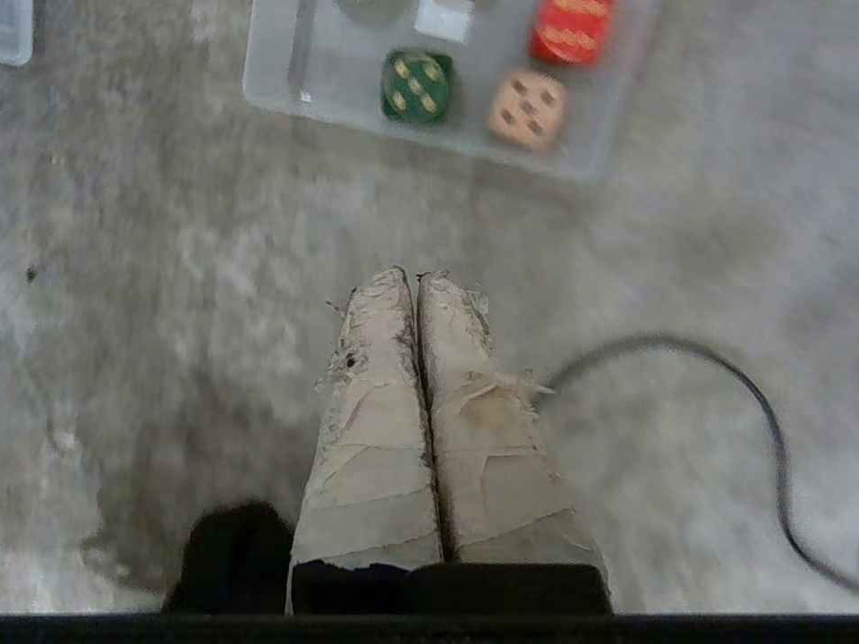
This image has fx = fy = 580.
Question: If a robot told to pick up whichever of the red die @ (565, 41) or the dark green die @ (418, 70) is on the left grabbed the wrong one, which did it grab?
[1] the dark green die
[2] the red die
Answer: 2

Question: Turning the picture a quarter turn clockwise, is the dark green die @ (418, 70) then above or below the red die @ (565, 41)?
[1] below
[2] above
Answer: 2

